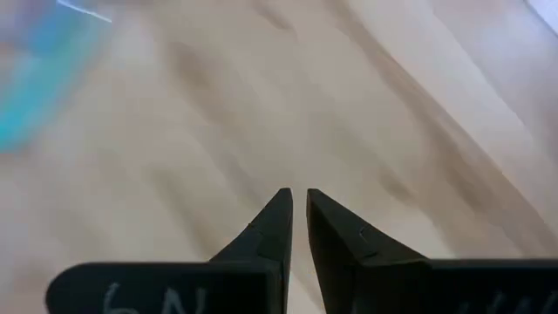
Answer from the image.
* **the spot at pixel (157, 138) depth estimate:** 0.189 metres
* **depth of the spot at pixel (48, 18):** 0.200 metres
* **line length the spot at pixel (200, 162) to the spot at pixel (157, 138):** 0.034 metres
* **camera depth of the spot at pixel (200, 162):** 0.187 metres
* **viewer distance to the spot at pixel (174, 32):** 0.196 metres
